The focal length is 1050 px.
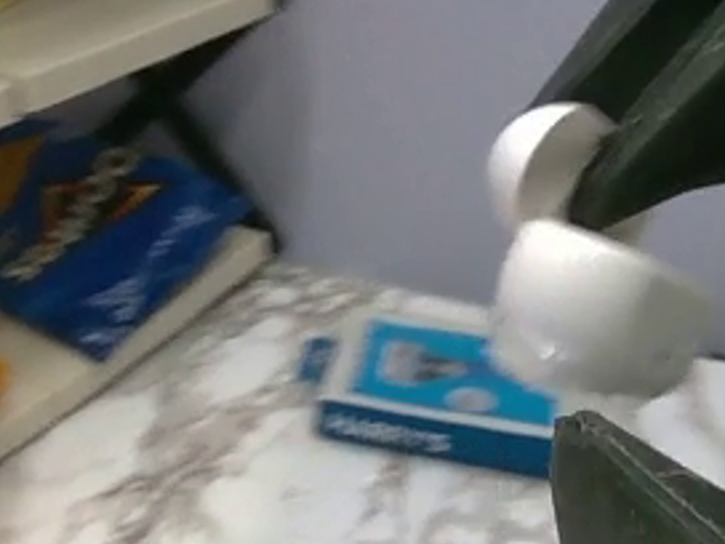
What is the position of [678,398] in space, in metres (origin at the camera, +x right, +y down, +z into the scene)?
(0.218, 0.088, 0.735)

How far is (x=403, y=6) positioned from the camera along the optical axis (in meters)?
0.78

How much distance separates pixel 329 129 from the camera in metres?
0.85

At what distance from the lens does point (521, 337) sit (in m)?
0.17

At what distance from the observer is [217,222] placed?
75.6 centimetres

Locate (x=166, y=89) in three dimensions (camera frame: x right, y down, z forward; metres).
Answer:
(-0.156, -0.144, 0.825)

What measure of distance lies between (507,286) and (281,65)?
683 mm

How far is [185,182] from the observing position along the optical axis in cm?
75.9

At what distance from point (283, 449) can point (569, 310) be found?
0.51 metres

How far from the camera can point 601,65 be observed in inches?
7.85

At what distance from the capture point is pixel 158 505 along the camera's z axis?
611 mm

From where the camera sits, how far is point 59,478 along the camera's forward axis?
625mm

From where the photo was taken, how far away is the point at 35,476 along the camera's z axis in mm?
625

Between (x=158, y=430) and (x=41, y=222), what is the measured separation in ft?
0.66

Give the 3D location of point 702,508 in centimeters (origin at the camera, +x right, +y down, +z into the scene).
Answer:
(3.4, 2.4, 10.6)
